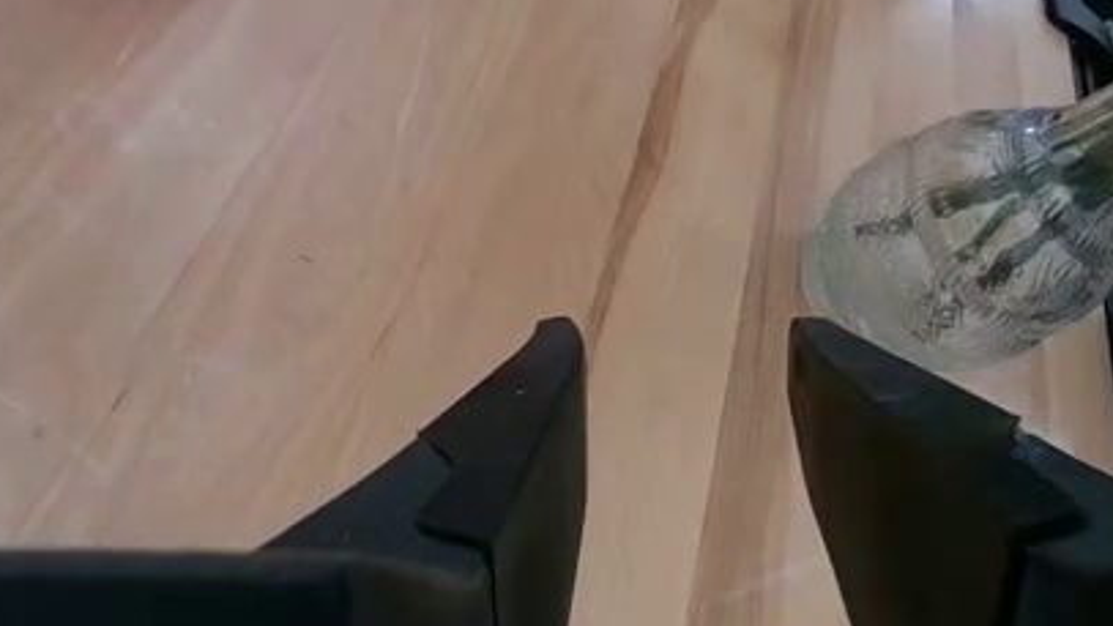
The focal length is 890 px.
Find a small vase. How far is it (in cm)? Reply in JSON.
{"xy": [985, 222], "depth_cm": 23.7}
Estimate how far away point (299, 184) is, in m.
0.213
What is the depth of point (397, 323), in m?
0.210
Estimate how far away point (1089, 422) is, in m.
0.339
